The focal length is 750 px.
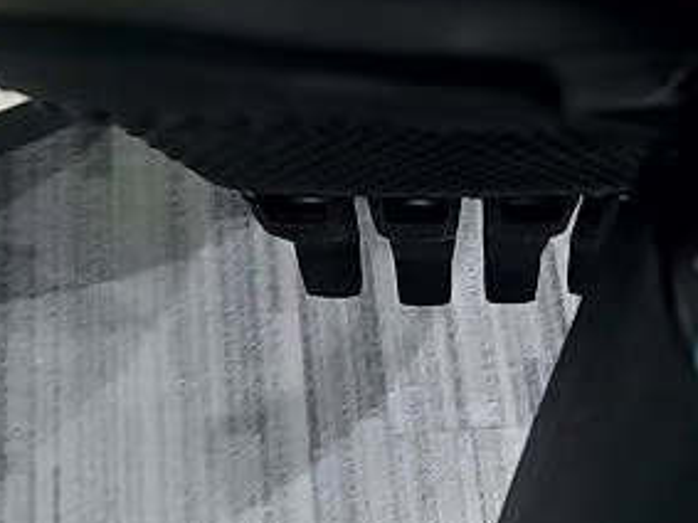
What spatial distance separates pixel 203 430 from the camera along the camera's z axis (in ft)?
2.101

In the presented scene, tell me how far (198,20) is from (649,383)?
39mm

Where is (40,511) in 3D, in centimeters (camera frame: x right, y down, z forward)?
(-24.0, 19.9, 61.5)

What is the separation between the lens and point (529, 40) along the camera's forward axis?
5.3 cm

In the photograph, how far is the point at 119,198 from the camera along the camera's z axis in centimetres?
72.7

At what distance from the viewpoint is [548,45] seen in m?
0.053

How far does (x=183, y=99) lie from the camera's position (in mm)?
68

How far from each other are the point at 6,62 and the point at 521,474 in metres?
0.052

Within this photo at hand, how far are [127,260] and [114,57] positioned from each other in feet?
2.176

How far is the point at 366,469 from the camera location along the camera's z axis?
2.055ft

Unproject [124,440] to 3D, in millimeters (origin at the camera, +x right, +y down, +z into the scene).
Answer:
(-181, 149, 637)

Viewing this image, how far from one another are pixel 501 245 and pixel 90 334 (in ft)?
1.902

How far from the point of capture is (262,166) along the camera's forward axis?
0.269ft

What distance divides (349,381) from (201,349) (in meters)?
0.128

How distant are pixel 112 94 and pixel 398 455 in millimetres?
594

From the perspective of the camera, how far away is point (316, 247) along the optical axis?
0.149 metres

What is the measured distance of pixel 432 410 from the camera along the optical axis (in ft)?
2.127

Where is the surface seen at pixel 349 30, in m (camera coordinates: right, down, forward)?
(0.000, -0.015, 0.055)
